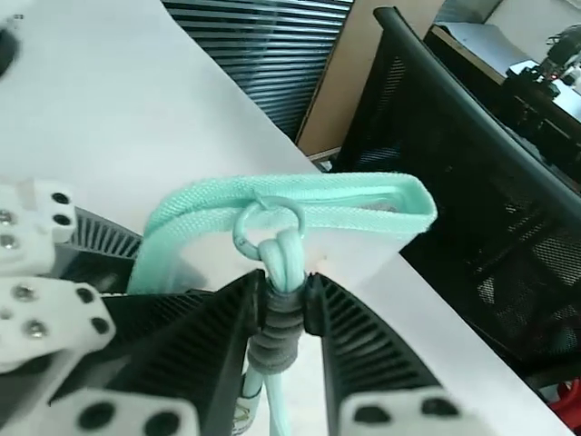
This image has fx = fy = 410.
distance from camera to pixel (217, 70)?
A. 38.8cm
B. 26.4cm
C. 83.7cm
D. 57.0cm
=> D. 57.0cm
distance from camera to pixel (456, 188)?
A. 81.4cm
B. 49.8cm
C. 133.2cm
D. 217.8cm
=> B. 49.8cm
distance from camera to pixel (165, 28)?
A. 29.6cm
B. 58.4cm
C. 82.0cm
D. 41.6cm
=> B. 58.4cm
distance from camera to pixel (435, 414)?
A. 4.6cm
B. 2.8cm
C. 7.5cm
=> C. 7.5cm
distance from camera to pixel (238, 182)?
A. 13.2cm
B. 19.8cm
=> A. 13.2cm
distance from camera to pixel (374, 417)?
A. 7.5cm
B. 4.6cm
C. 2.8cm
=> A. 7.5cm
